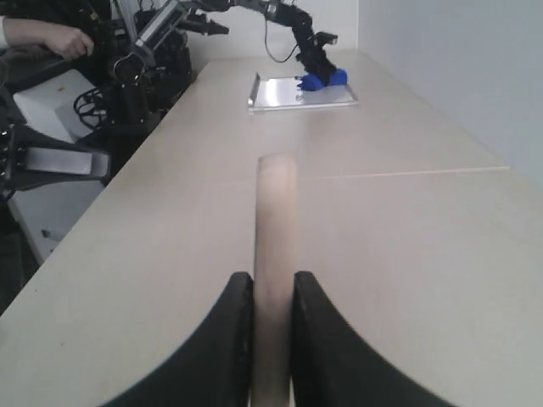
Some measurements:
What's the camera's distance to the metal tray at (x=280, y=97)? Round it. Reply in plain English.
Estimated at 1.2 meters.

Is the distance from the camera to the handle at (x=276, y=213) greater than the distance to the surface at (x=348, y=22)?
No

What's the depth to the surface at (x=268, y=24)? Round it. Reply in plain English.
Somewhere near 1.9 meters.

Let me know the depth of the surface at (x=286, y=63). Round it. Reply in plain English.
I'd say 1.8 meters.

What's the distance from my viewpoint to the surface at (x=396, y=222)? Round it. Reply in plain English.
Maybe 0.6 meters.

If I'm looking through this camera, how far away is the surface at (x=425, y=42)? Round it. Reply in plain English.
The depth is 1.1 meters.

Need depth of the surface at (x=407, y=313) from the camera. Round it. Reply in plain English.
It's about 0.4 meters away.

